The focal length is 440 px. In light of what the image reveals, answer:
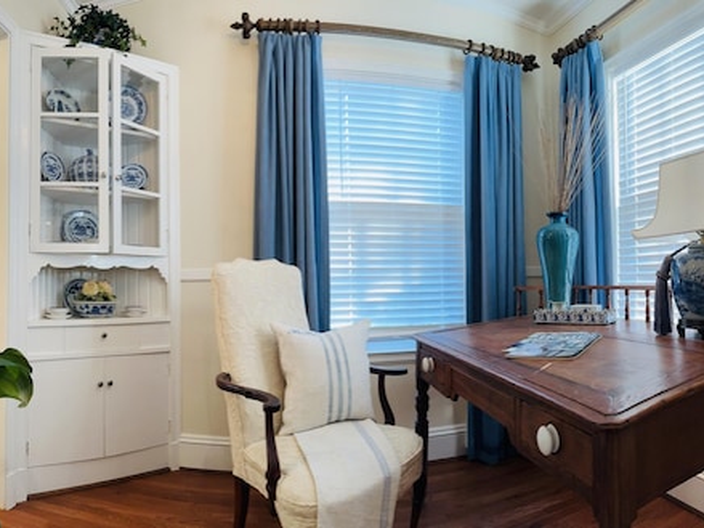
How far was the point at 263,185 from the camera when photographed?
90.1 inches

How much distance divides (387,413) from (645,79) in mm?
2131

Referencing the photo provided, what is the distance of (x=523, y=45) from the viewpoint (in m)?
2.82

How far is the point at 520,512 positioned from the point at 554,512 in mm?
145

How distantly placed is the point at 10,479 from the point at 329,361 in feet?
5.19

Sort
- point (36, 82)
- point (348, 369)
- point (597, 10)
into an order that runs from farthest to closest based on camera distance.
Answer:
point (597, 10), point (36, 82), point (348, 369)

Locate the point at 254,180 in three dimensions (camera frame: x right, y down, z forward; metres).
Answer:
(-0.54, -0.46, 2.39)

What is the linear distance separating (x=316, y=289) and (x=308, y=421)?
0.80 meters

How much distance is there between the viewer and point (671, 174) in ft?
4.67

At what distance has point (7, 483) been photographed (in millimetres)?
1939

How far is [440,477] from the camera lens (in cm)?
229

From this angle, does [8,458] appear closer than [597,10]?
Yes

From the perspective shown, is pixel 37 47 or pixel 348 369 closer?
pixel 348 369

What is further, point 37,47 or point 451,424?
point 451,424

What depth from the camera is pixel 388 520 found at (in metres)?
1.39

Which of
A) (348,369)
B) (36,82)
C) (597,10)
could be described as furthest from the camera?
(597,10)

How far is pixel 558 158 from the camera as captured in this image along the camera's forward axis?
7.76 ft

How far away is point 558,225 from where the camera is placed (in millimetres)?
2031

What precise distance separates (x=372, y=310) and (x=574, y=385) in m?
1.62

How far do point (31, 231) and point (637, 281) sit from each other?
303cm

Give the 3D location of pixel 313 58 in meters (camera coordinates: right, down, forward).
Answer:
(-0.21, -1.11, 2.37)

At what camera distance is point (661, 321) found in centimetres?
154

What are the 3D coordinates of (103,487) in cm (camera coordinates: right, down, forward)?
(-123, 110, 214)
